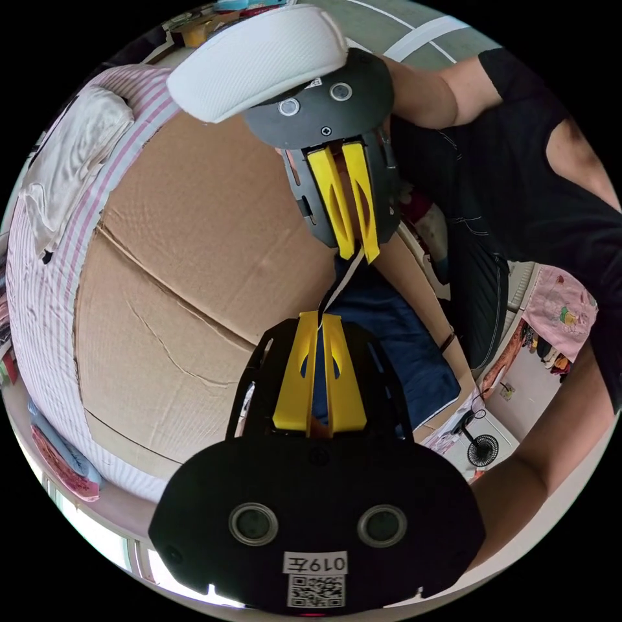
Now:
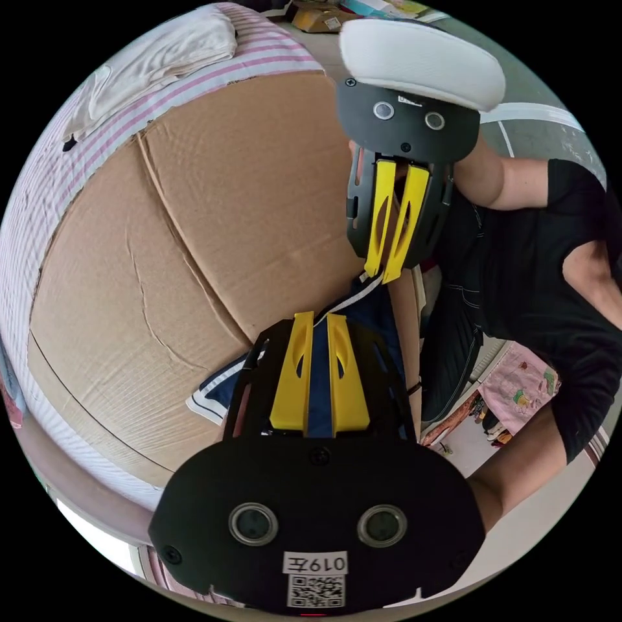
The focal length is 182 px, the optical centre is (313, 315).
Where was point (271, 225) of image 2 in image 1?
[232, 247]
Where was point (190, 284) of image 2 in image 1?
[193, 321]
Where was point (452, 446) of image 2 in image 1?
[513, 383]
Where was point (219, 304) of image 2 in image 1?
[222, 328]
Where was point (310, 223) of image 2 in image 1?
[265, 228]
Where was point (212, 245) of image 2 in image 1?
[195, 285]
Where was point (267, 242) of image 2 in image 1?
[236, 262]
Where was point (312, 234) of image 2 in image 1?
[272, 237]
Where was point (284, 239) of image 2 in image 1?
[249, 253]
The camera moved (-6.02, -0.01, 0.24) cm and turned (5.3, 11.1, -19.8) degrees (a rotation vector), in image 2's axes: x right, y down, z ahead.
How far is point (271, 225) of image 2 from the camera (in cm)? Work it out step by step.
Same point in image 1: (232, 247)
Lens distortion: too large to triangulate
Depth by eye ≈ 19.8 cm
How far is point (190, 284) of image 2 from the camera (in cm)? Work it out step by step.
Same point in image 1: (193, 321)
Lens distortion: too large to triangulate
Depth by eye ≈ 19.4 cm
